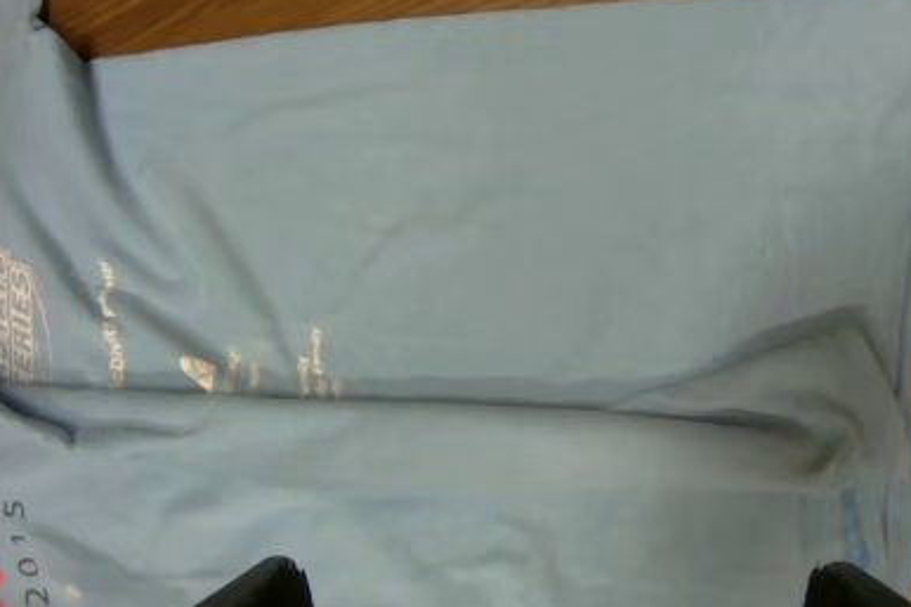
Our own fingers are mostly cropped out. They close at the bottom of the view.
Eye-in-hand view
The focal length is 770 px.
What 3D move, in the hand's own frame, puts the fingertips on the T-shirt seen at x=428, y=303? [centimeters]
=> Left 5.7 centimeters, down 6.2 centimeters, forward 23.7 centimeters
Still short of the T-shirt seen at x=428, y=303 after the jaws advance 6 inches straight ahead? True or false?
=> True
